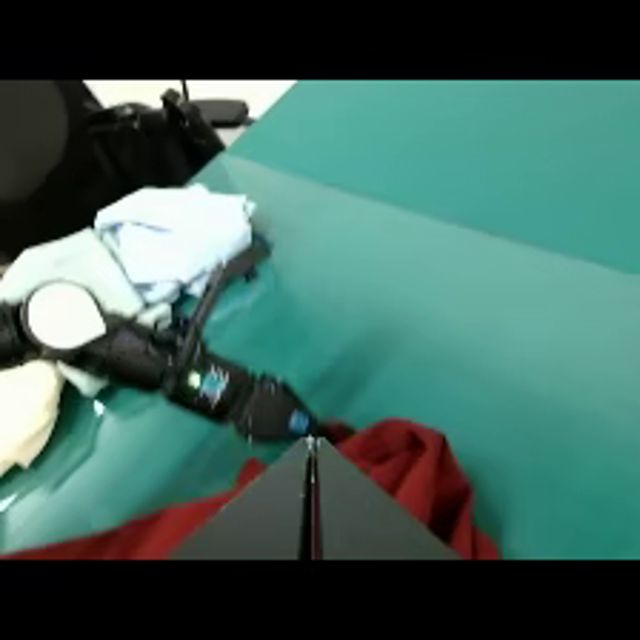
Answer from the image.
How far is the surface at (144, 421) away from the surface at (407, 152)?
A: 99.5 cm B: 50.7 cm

B

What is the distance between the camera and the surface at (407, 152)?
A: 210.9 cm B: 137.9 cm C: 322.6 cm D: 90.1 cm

D

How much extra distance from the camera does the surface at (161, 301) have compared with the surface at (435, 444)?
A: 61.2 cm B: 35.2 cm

B

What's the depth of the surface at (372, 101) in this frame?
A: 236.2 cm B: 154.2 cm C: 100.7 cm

C

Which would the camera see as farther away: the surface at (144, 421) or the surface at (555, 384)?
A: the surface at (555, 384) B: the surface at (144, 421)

B

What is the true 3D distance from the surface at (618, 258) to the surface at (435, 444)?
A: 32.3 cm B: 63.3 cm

A

